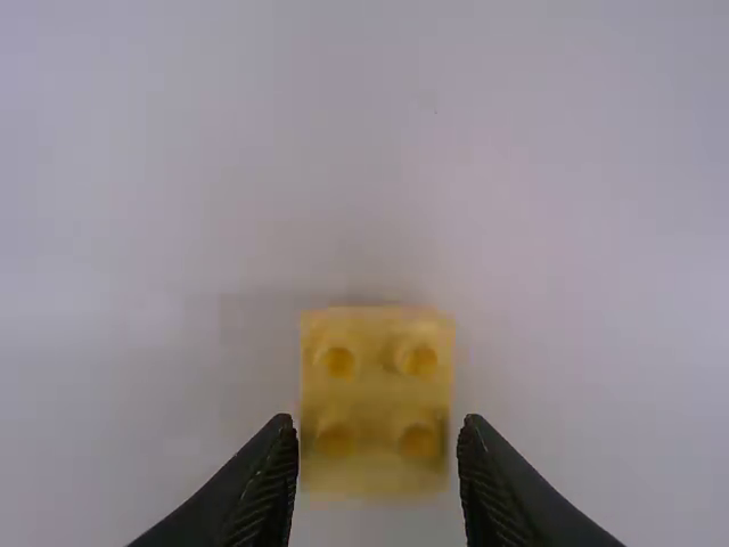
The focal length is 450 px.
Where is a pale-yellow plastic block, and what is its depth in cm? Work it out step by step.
Location: (376, 364)
Opposite edges: (302, 401), (450, 401)
Apparent span = 450 − 302 = 148 px
Real span ≈ 3.2 cm
Distance from the camera = focal length × real span / apparent span = 450 × 3.2 / 148 = 9.7 cm
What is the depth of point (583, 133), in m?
0.125
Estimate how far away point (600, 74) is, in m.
0.124
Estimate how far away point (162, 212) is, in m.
0.125
